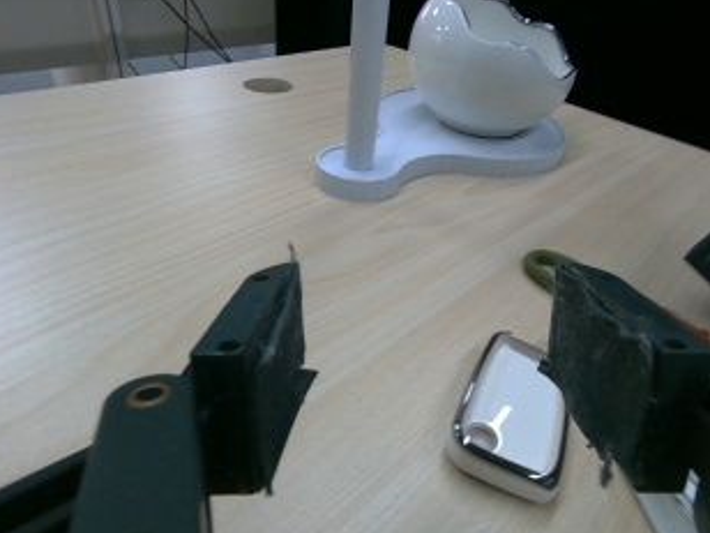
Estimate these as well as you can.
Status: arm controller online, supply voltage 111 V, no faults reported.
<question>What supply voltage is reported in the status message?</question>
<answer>111 V</answer>
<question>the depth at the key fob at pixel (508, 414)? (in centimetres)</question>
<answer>Somewhere near 18.5 cm.</answer>
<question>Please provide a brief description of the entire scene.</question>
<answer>A light wood-grain tabletop is seen between the two dark jaws of a gripper. A white device with a shiny silver border lies near the right jaw, close to a green loop-shaped item. Farther back, a white base supports an upright post and a glossy white vessel with a jagged, silver-edged rim.</answer>
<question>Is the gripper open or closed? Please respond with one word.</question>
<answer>Open</answer>
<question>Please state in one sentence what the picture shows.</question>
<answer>The picture shows a black gripper above a light wooden table, with a small white and silver key fob and a white stand holding a rounded vessel with a jagged rim.</answer>
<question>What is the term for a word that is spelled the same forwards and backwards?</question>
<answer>Such a word is called a palindrome.</answer>
